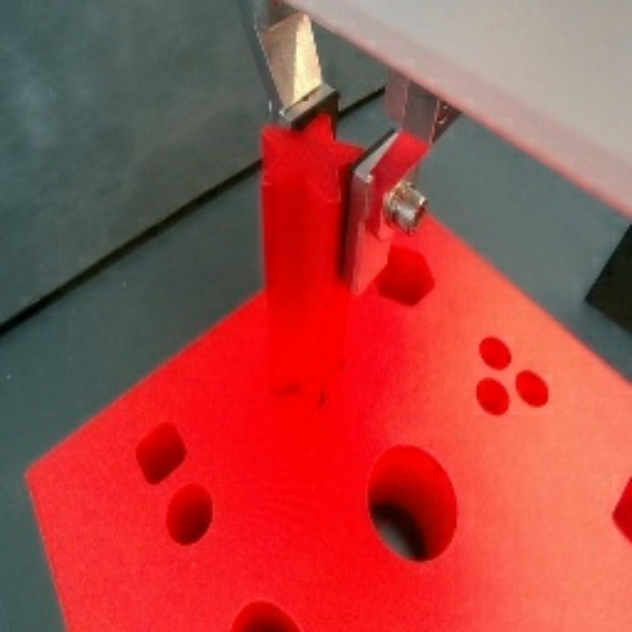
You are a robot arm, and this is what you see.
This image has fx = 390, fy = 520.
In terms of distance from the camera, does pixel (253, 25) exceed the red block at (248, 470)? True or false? false
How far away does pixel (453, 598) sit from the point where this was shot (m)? The camera is 0.138 m from pixel (453, 598).
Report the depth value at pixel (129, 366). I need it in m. Close to 0.249 m.
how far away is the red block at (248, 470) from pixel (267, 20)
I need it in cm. approx 12.5 cm
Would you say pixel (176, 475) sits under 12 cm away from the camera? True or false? false
